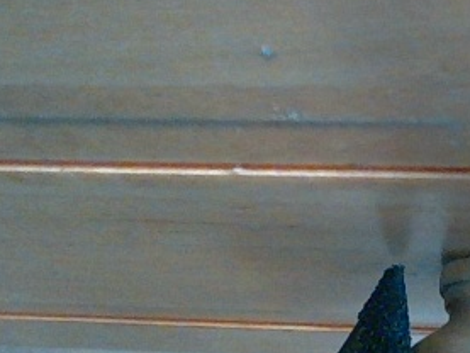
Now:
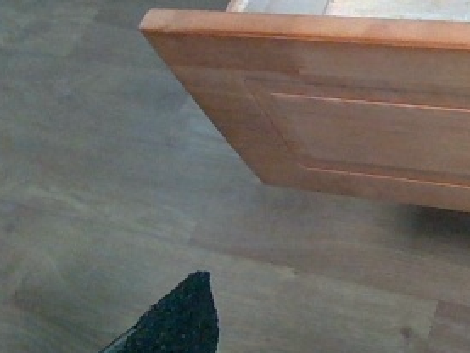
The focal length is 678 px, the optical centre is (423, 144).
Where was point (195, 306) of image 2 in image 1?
on the gripper
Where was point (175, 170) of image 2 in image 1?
out of view
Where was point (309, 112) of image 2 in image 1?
out of view
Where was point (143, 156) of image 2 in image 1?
out of view
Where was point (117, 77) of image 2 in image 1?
out of view
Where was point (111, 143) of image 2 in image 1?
out of view
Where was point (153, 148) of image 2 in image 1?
out of view
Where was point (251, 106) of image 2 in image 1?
out of view
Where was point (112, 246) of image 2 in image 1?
out of view
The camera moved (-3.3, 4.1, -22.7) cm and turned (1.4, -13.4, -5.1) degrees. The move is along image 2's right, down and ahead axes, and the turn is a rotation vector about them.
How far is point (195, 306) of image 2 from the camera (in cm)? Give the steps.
Same point in image 1: it moves with the camera, so can't triangulate
Depth: about 9.1 cm
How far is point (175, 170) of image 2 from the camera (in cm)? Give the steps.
Same point in image 1: out of view, so can't triangulate
Depth: about 78.7 cm
